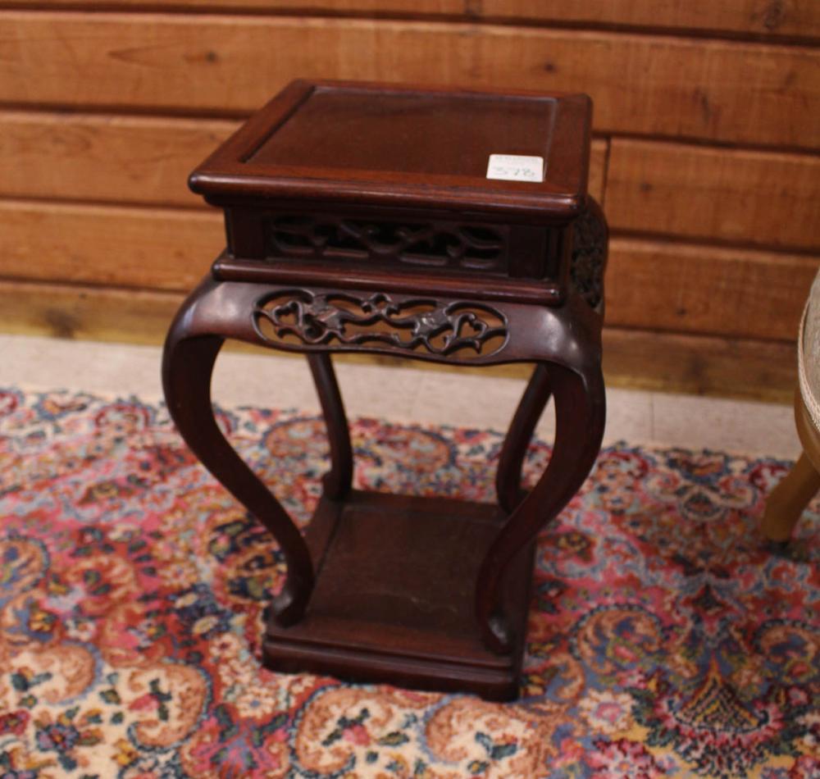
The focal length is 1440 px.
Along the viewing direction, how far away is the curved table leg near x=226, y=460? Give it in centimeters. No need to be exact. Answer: 121
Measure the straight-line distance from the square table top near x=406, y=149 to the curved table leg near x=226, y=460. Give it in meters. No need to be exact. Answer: 0.30
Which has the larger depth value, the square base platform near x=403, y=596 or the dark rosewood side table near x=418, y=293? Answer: square base platform
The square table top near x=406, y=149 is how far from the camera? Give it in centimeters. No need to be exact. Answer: 114
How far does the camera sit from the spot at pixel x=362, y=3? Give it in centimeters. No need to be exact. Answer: 156
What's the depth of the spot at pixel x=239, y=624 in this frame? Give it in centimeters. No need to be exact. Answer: 139
